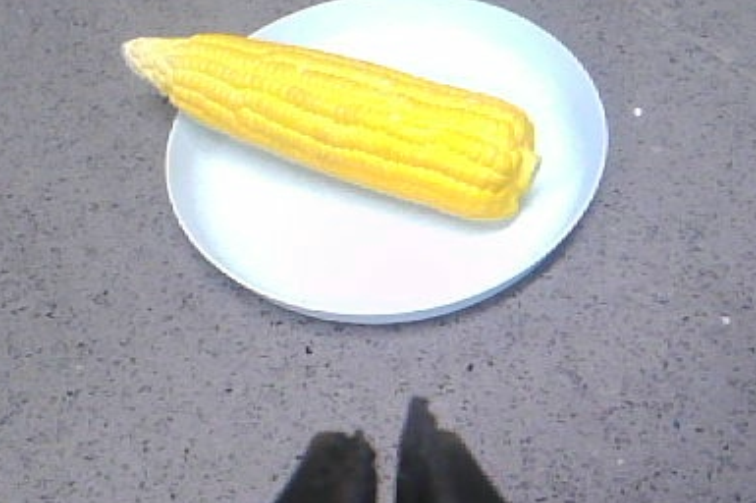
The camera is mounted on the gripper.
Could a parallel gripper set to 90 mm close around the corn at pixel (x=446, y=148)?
yes
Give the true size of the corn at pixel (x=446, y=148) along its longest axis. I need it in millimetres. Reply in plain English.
Roughly 181 mm at its longest.
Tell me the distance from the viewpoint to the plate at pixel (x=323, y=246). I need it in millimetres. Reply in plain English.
Estimated at 386 mm.
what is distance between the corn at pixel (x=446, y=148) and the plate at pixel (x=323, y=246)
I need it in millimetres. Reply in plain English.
Approximately 66 mm.
